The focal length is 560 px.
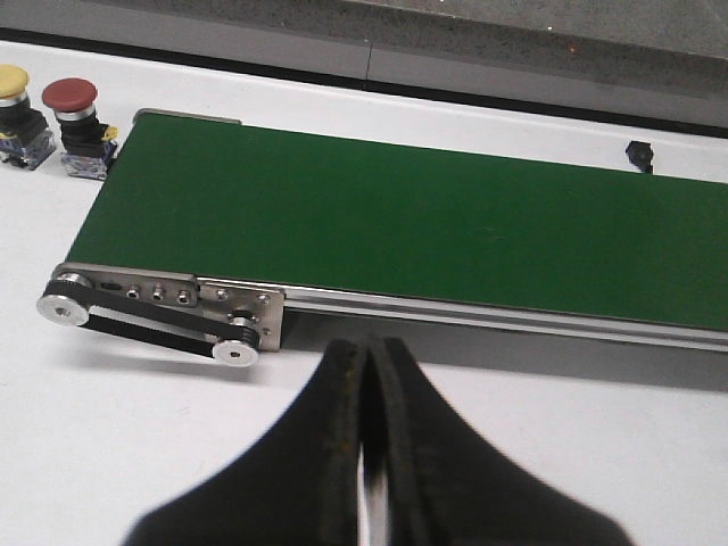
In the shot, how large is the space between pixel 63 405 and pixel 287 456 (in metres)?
0.32

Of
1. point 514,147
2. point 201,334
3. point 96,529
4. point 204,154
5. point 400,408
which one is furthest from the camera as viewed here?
point 514,147

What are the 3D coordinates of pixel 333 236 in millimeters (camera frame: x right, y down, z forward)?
(-21, -8, 366)

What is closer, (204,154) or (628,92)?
(204,154)

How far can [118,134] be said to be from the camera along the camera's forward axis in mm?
507

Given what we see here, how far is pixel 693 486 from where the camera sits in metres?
0.36

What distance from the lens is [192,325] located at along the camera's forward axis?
326mm

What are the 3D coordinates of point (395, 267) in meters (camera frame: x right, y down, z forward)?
(0.019, 0.013, 0.355)

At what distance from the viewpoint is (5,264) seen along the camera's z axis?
40.1cm

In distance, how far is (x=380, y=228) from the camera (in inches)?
14.81

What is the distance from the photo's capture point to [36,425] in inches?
12.94

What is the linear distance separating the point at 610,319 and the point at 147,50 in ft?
1.70

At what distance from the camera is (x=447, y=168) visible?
42.7 cm

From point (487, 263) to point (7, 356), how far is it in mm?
312

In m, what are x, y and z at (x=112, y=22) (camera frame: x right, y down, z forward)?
(-0.257, -0.230, 0.572)

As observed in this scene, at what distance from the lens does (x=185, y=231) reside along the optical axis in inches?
13.87

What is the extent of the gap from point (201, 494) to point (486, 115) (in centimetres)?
58.6

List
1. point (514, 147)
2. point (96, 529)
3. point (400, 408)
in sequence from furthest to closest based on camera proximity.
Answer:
point (514, 147) → point (96, 529) → point (400, 408)

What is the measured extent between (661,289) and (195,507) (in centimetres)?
37.7

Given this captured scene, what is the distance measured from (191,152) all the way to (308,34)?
23.1 cm

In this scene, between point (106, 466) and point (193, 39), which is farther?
point (193, 39)

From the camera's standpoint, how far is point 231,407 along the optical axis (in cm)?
35.2

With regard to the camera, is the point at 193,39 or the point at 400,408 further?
the point at 193,39
